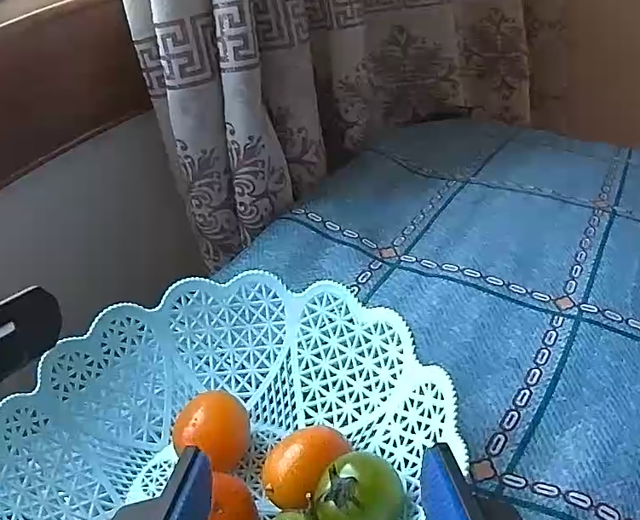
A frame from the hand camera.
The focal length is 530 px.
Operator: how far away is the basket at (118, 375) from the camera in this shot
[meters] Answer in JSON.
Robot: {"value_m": 0.261}
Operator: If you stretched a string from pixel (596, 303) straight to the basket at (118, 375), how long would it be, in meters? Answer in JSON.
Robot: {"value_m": 0.279}
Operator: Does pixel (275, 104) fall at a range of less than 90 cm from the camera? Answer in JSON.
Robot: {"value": true}
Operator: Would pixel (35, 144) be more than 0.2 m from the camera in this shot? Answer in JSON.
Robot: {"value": true}
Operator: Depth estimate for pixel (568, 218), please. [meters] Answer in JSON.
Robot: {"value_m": 0.362}
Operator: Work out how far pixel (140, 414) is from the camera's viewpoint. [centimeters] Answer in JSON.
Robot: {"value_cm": 25.8}
